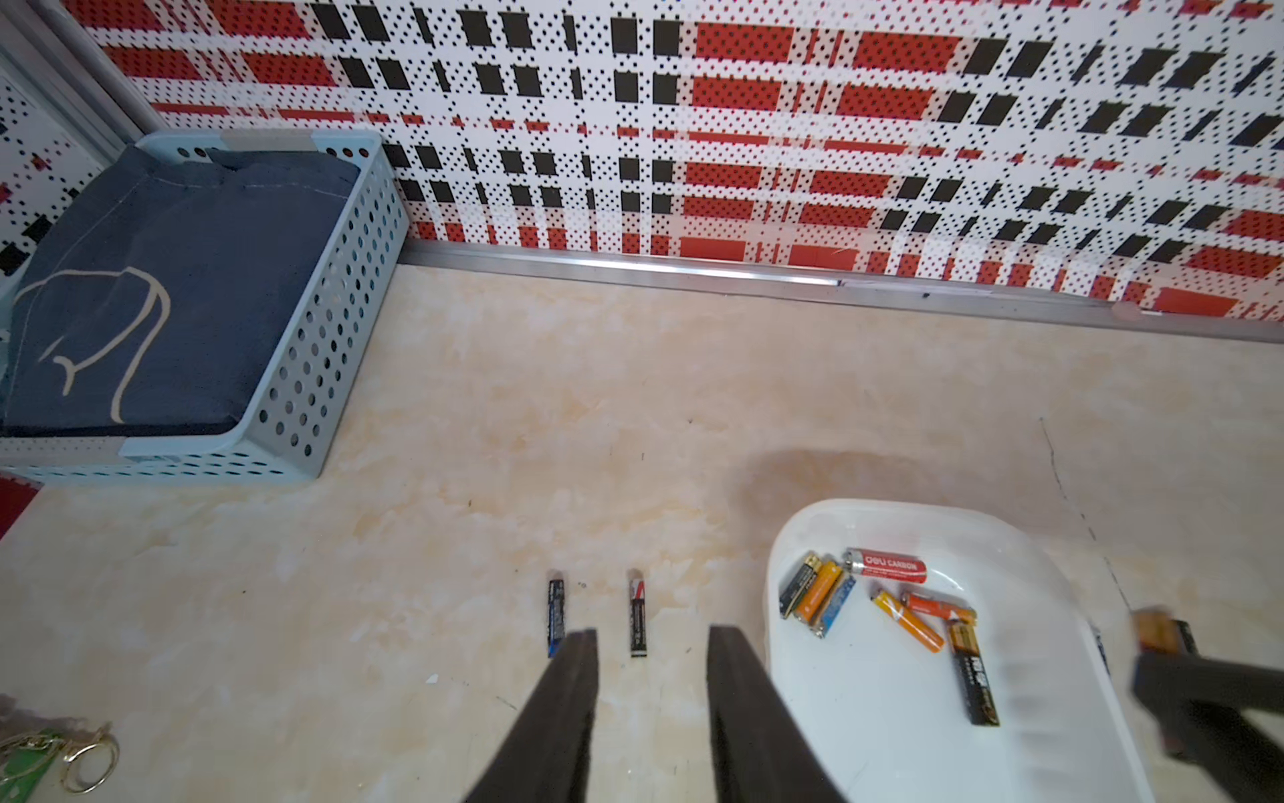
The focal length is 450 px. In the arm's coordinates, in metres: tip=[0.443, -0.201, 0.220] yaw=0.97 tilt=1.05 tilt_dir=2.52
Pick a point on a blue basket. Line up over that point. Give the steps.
Blue basket: at (313, 347)
Going straight down, the gripper lands at: (639, 693)
Error right in the image ~ -0.237 m
Error up in the image ~ 0.196 m
Image right, in the arm's axes = (cos(yaw), sin(yaw)) = (cos(0.97), sin(0.97)) = (0.565, 0.825)
Image up, in the arm's axes = (-sin(yaw), cos(yaw)) = (-0.825, 0.565)
Move = error right * image right + error up * image up = -0.237 * (0.565, 0.825) + 0.196 * (-0.825, 0.565) = (-0.296, -0.085) m
New position = tip + move = (0.443, -0.201) + (-0.296, -0.085) = (0.147, -0.286) m
Length of the move = sqrt((-0.296)**2 + (-0.085)**2) = 0.308 m
Lined up already (within 0.02 m)? 0.308 >= 0.02, so no
